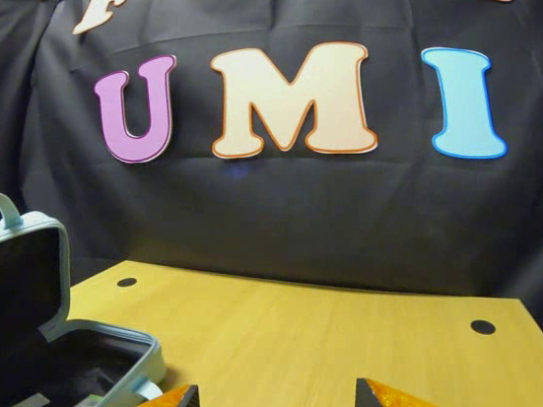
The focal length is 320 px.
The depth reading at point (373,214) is 66 cm.
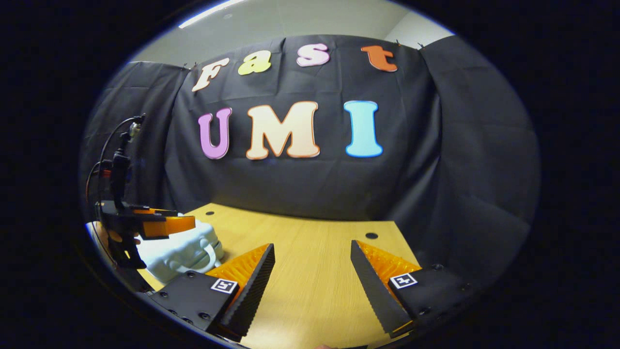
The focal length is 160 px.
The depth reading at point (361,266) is 11 cm.
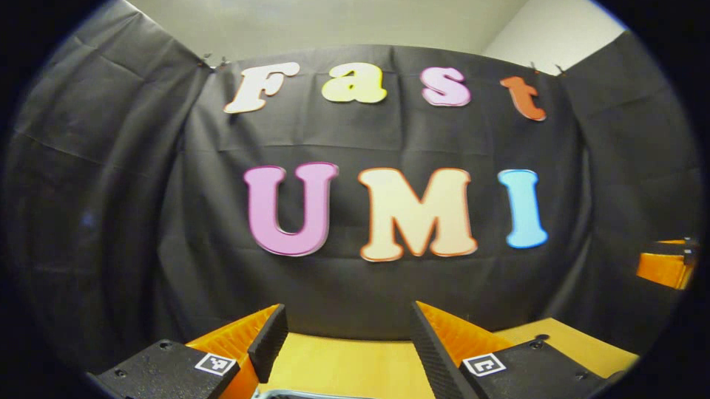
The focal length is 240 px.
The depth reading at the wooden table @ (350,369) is 46 cm.
